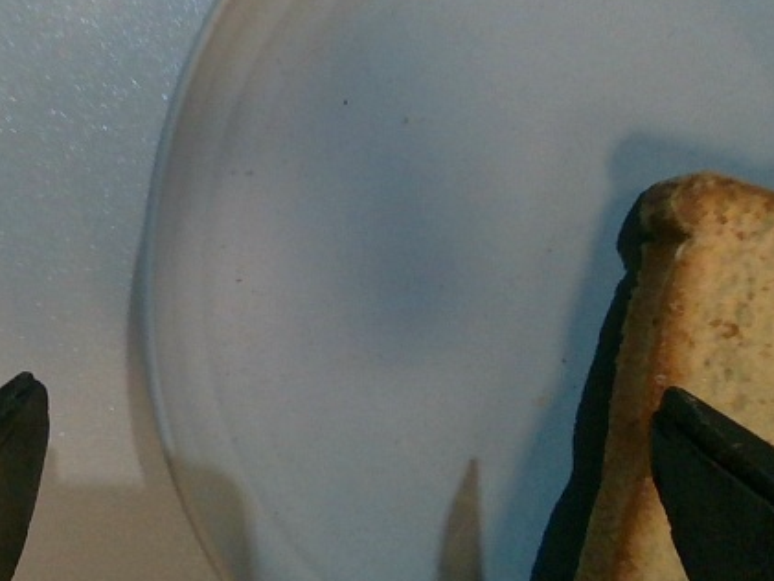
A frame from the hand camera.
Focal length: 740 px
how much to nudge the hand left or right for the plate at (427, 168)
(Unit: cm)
2.0 right
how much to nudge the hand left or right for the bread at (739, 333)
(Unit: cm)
7.5 right
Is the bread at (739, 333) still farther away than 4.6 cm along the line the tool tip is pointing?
no
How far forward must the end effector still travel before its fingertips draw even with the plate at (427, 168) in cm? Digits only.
5.6
